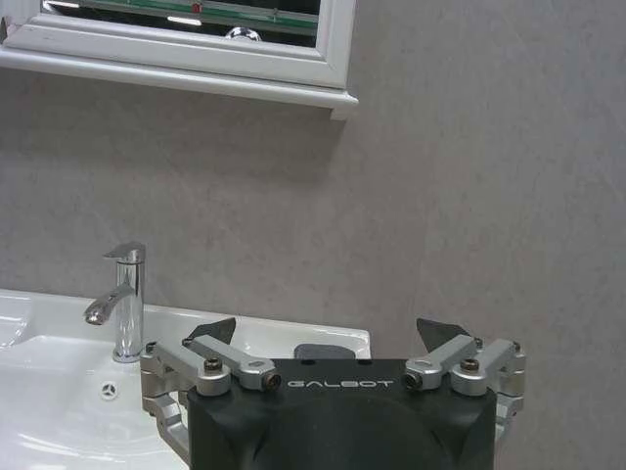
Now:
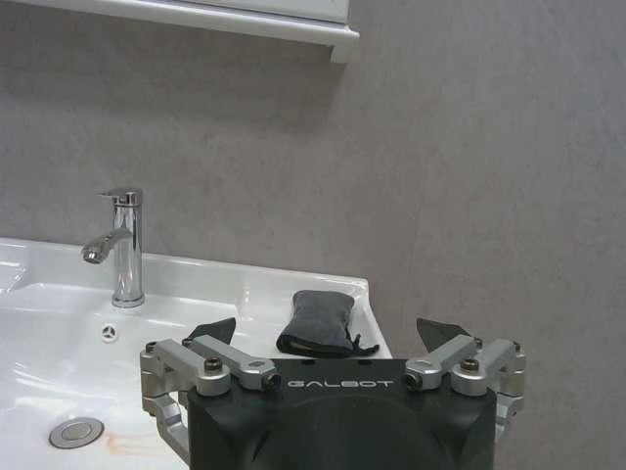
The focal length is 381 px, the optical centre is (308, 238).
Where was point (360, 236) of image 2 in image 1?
[361, 287]
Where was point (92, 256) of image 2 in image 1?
[94, 318]
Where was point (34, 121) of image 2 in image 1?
[42, 178]
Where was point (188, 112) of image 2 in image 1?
[191, 168]
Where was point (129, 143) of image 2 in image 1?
[133, 198]
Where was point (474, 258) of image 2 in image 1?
[476, 309]
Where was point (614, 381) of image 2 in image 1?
[624, 434]
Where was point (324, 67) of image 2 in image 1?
[323, 125]
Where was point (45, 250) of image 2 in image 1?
[48, 303]
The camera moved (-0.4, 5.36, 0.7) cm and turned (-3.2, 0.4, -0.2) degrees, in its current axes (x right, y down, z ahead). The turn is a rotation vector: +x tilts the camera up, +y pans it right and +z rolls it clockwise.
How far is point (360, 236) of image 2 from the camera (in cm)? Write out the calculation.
Same point in image 1: (361, 287)
Lens distortion: small
With the camera's turn undone = (361, 287) rotated by (3.2, -0.4, 0.2) degrees = (358, 266)
Disparity in y = 266 − 236 = 30 px
Pixels from centre = 266 − 238 = 28 px
Depth = (focal length × move down − pixels from centre × move ahead) ÷ disparity = (381 × 5.36 − 28 × 0.7) ÷ 30 = (2042.16 − 19.6) ÷ 30 = 2022.56 ÷ 30 = 67.4 cm
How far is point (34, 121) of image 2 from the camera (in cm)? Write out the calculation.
Same point in image 1: (42, 178)
Lens distortion: small
With the camera's turn undone = (42, 178) rotated by (3.2, -0.4, 0.2) degrees = (35, 155)
Disparity in y = 155 − 121 = 34 px
Pixels from centre = 155 − 238 = -83 px
Depth = (focal length × move down − pixels from centre × move ahead) ÷ disparity = (381 × 5.36 − (-83) × 0.7) ÷ 34 = (2042.16 − (-58.1)) ÷ 34 = 2100.26 ÷ 34 = 61.8 cm
